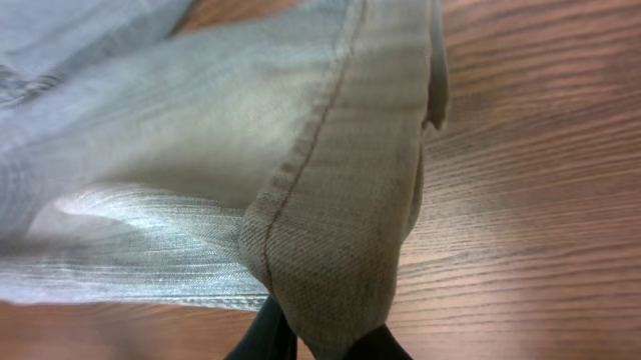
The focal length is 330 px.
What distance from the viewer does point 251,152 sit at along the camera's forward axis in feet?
0.672

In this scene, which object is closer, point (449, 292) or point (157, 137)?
point (157, 137)

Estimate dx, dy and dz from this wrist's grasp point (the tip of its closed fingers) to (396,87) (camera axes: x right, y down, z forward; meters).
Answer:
(0.042, -0.084, 0.080)

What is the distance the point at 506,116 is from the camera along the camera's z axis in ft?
0.621

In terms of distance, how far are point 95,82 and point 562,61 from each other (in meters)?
0.301

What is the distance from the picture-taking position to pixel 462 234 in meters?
0.229

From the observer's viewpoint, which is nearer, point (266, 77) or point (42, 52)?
point (266, 77)

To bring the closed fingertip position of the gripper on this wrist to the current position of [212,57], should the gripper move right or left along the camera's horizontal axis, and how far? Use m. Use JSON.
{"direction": "left", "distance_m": 0.065}

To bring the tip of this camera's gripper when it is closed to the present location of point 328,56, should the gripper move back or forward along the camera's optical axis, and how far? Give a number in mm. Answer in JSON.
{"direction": "forward", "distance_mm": 83}

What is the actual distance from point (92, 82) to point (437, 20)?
240 mm

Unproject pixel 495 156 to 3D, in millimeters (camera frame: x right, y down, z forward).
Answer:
(110, -14, 200)

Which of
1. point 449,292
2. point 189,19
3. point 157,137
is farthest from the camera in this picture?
point 449,292

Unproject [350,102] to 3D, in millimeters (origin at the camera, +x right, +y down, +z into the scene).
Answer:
(18, -42, 179)

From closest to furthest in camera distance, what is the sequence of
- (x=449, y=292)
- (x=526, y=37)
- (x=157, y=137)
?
(x=526, y=37), (x=157, y=137), (x=449, y=292)

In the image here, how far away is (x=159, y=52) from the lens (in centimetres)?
21.5

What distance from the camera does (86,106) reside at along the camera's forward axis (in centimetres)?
24.6

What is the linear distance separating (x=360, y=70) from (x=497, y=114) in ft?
0.285

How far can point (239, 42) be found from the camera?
19.5cm

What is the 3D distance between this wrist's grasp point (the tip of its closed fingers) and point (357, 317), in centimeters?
2.9

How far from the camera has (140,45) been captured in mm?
218

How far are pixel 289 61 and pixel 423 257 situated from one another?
0.558ft

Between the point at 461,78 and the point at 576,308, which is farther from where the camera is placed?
the point at 576,308

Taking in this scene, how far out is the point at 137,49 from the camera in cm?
21.9

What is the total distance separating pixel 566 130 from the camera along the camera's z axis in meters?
0.183

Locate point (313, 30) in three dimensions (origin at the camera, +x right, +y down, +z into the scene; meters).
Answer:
(-0.002, -0.082, 0.180)

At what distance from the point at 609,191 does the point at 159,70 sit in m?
0.291

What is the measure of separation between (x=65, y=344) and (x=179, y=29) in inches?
21.78
